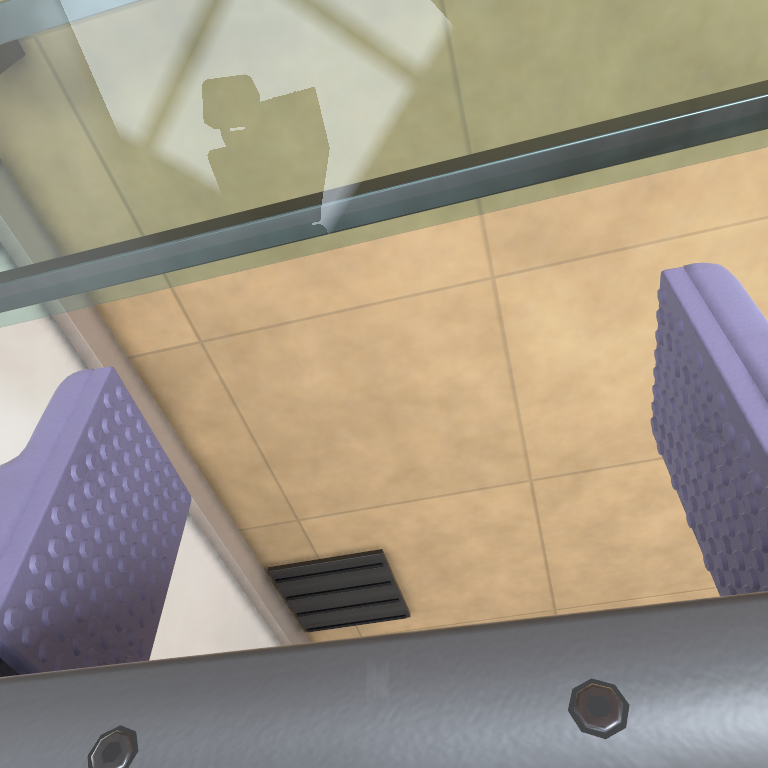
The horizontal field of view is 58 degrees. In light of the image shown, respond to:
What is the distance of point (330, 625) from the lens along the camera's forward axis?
6.909ft

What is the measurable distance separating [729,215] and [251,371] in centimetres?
96.8

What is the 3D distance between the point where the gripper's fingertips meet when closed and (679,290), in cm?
5.3

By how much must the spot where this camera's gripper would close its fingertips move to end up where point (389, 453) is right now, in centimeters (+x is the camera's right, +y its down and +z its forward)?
(1.1, 16.1, 151.4)

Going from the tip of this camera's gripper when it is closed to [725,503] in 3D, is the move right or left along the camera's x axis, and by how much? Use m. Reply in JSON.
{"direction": "right", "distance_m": 0.047}

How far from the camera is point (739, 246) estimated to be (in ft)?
4.226

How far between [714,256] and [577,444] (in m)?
0.526

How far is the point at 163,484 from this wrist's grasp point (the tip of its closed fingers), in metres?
0.049

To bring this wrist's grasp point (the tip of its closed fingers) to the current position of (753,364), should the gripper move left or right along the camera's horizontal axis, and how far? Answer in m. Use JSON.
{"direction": "right", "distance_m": 0.047}

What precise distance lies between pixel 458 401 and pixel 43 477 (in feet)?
4.753

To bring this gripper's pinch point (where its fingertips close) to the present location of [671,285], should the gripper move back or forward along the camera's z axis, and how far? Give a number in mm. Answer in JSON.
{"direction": "back", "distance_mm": 22}

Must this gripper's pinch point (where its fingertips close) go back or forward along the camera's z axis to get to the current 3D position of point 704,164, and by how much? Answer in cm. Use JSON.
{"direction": "forward", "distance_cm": 105.4}

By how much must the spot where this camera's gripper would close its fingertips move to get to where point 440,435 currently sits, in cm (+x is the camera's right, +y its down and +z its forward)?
(12.8, 11.6, 147.6)

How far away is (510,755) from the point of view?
2.22 inches

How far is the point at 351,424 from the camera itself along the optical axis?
1.583 meters

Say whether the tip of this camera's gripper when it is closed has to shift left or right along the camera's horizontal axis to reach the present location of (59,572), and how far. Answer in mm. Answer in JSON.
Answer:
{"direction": "left", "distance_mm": 49}

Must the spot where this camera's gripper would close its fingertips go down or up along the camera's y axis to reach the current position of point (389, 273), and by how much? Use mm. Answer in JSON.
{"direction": "up", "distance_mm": 212}

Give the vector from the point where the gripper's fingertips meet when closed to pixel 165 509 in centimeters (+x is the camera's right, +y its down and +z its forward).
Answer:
(-4.4, 2.2, 0.5)

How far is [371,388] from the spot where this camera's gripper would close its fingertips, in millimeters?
1382

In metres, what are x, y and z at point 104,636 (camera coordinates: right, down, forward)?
(-0.044, 0.039, 0.109)
